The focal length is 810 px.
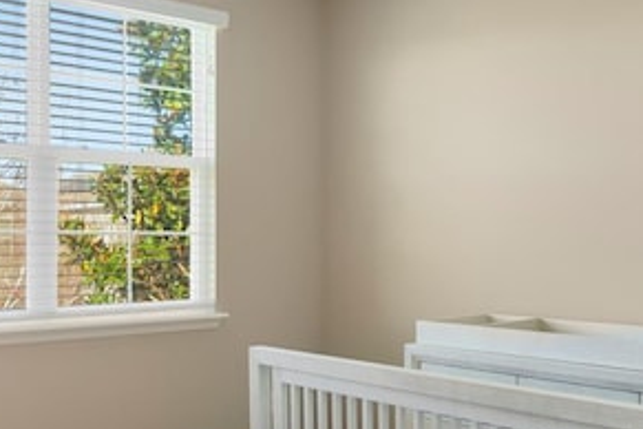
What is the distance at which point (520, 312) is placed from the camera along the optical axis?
344 cm

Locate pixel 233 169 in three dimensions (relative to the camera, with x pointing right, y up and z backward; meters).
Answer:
(-0.41, 0.21, -3.73)

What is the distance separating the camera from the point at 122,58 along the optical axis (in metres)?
3.39

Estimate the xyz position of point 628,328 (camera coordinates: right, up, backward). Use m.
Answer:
(1.08, -0.41, -3.11)

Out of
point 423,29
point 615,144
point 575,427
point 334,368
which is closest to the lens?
point 575,427

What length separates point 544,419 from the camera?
188 cm

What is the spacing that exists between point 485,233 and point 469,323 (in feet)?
1.40

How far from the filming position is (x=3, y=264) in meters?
2.97

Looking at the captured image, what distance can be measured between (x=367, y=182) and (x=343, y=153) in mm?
209

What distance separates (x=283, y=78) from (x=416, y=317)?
1296mm

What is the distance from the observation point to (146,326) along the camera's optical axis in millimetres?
3330

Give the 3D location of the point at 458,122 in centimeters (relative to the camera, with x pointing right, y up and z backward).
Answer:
(57, 39, -367)

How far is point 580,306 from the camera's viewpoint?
328cm

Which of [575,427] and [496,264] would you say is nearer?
[575,427]

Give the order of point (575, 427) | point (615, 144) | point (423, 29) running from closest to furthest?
point (575, 427) < point (615, 144) < point (423, 29)

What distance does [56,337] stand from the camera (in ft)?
9.91

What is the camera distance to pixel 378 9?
396cm

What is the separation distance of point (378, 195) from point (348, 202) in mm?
185

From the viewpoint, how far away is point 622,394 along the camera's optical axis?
2.62 metres

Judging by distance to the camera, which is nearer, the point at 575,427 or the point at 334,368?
the point at 575,427

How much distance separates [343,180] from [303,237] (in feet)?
1.12

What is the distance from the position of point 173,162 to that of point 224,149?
0.27 metres

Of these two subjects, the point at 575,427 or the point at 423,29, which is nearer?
the point at 575,427
